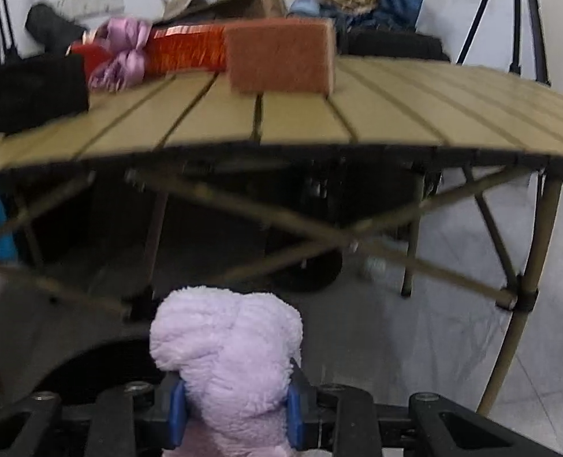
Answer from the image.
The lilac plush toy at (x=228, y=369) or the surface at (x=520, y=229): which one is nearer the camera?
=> lilac plush toy at (x=228, y=369)
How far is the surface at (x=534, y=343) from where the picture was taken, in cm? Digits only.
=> 76.0
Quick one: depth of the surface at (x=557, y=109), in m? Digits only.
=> 0.397
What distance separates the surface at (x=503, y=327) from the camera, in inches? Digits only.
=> 32.0
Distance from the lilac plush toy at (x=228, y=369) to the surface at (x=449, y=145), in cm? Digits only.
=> 19.9
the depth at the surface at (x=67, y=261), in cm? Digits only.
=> 109.6
